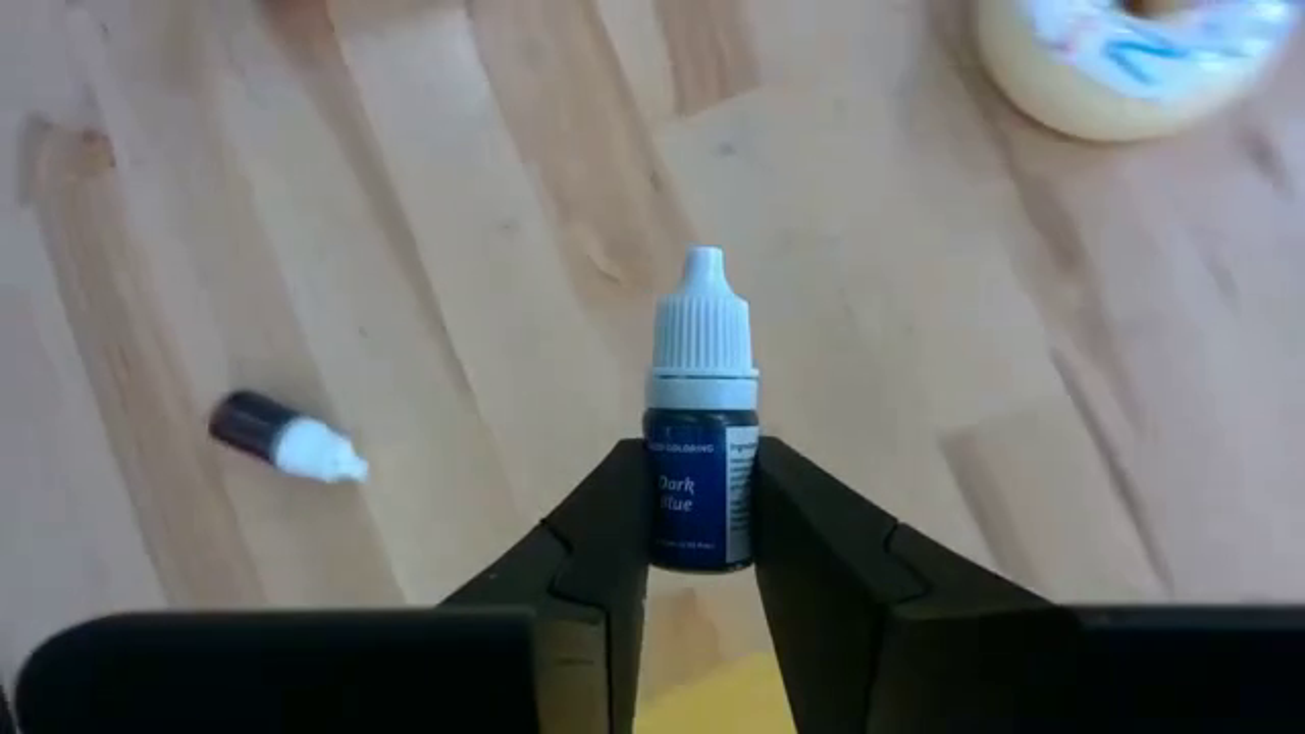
### Does the white-iced donut fall short of being as far from the camera as the small dark blue dropper bottle at (700,418)?
no

### If this photo were rotated 180 degrees, would the white-iced donut end up right of centre?
no

### Which half, top or bottom, does the white-iced donut occupy after the frame is given a three-quarter turn anticlockwise?
bottom

